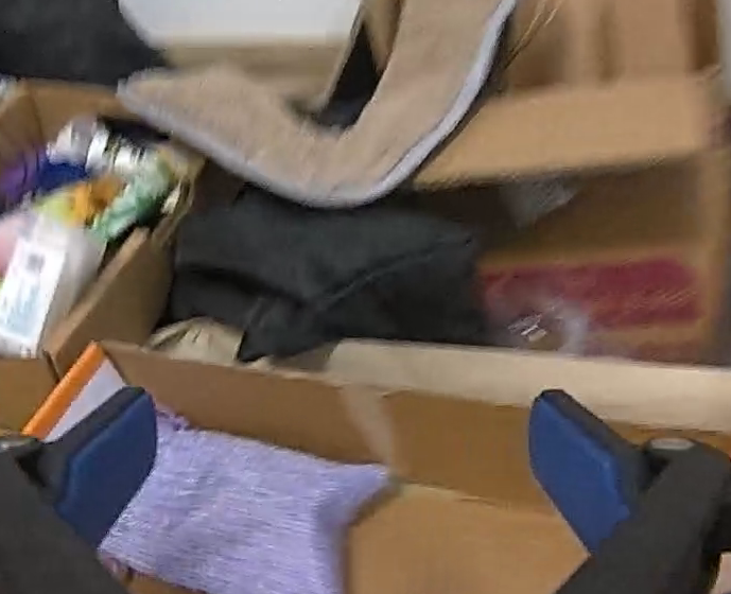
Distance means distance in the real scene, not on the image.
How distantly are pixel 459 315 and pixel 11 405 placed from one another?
10.39 inches

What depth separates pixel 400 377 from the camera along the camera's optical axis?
0.442 meters

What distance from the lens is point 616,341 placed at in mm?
501

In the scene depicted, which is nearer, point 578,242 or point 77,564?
point 77,564

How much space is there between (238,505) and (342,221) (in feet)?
0.563

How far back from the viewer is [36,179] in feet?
1.904

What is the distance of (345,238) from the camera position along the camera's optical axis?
436 mm

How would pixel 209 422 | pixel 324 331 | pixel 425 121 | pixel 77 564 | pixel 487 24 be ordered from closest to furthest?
1. pixel 77 564
2. pixel 209 422
3. pixel 324 331
4. pixel 425 121
5. pixel 487 24

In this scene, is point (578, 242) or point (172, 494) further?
point (578, 242)

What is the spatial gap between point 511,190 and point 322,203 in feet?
0.463

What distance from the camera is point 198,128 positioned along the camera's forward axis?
52.3 cm

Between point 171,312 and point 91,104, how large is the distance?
0.812 feet

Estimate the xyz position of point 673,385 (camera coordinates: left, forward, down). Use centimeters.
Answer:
(-17.0, 41.5, 5.2)

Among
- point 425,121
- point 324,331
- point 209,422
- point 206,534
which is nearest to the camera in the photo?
point 206,534

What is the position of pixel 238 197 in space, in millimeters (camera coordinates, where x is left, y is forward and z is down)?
(82, 505, -64)

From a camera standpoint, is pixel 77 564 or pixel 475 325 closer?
pixel 77 564

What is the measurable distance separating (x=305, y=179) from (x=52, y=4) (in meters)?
0.418

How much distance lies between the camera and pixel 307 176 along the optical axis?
0.472 metres

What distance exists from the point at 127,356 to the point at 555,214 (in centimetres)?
29.4

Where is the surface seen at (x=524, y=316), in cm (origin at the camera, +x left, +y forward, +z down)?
(-10.2, 50.2, 1.3)

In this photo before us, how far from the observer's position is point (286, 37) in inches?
34.83

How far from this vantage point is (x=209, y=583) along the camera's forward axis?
1.108 feet

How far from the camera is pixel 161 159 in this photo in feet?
1.873
